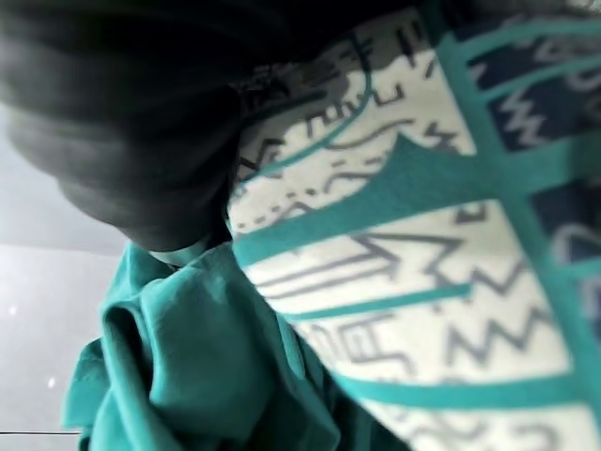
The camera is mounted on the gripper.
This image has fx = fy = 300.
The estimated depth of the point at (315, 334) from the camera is 2.6 inches.
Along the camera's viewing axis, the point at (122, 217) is 2.8 inches out.
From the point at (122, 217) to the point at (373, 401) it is 2.8 inches.
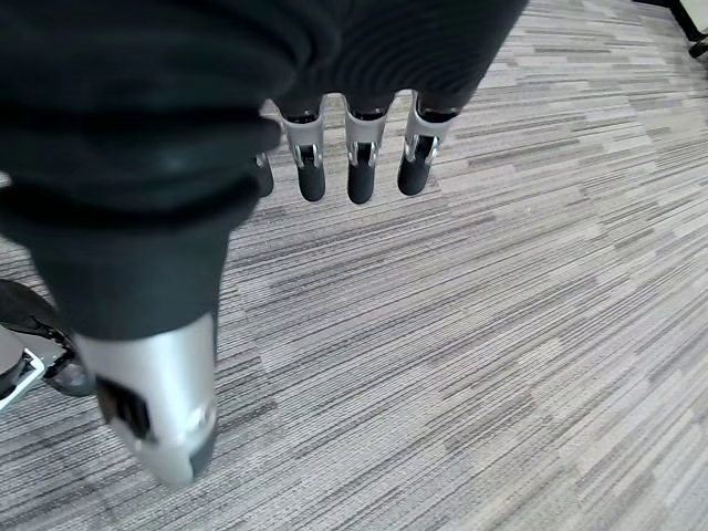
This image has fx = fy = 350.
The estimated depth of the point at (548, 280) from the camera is 28.0 inches.
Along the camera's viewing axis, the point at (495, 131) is 31.4 inches out.
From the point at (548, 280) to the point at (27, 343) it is 32.6 inches.
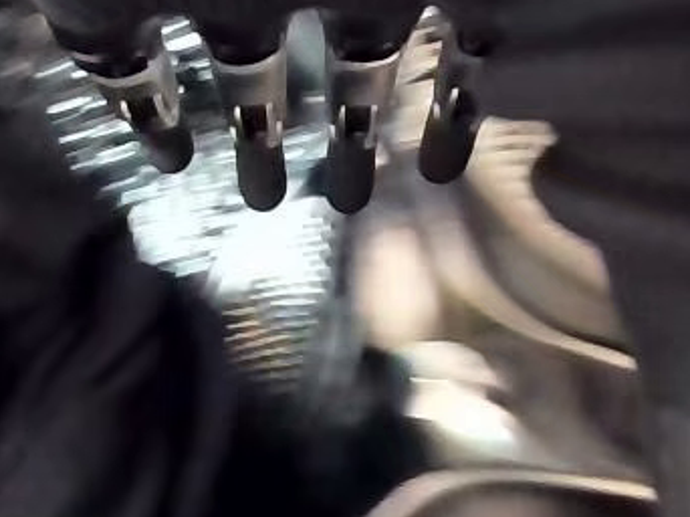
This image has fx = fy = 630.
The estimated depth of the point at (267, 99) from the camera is 4.9 inches.
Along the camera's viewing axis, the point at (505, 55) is 2.2 inches out.
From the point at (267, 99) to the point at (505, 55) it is 3.0 inches.
